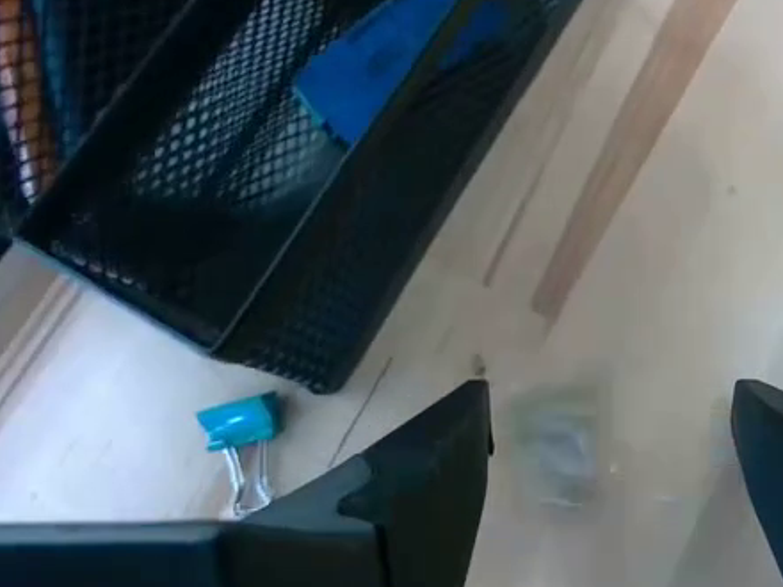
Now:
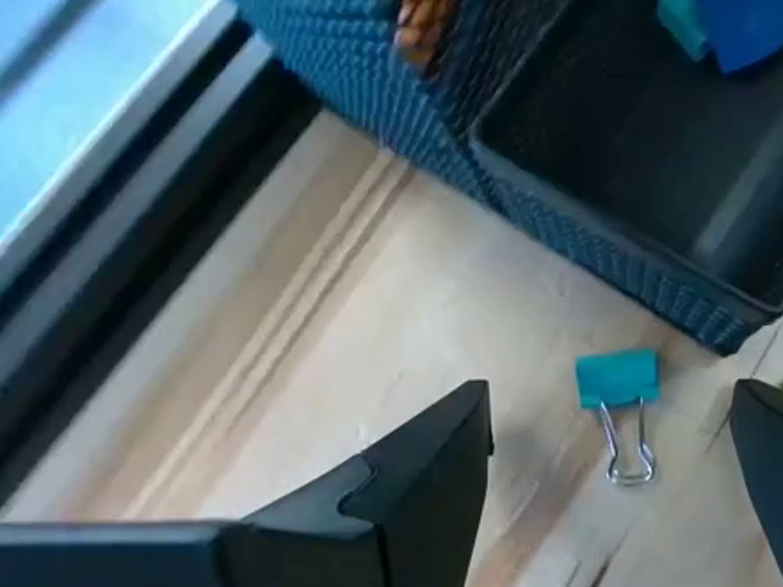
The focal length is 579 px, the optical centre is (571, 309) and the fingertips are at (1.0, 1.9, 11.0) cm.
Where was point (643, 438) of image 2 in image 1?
[262, 473]
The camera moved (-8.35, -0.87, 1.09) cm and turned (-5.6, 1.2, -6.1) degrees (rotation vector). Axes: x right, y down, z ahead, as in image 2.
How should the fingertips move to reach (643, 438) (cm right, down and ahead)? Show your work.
In image 1: (262, 473)
Lens distortion: small
Corrected for the turn = (262, 473) rotated by (5.6, -1.2, 6.1) degrees = (240, 381)
Parallax in x = 240 - 643 = -403 px
Pixels from centre = 240 - 571 = -331 px
Depth = (focal length * move right - pixels from centre * move ahead) / parallax = (579 * (-8.35) - (-331) * 1.09) / (-403) = (-4834.65 - (-360.79)) / (-403) = -4473.86 / (-403) = 11.1 cm
Right of the camera = (x - centre x) * depth / focal length = (643 - 571) * 11.1 / 579 = 1.4 cm
Down from the camera = (y - centre y) * depth / focal length = (438 - 309) * 11.1 / 579 = 2.5 cm
From the fingertips = (right, down, depth) - fingertips = (1.4, 2.5, 11.1) - (1.0, 1.9, 11.0) = (0.4, 0.6, 0.1) cm
Is that point where the fingertips would close? yes
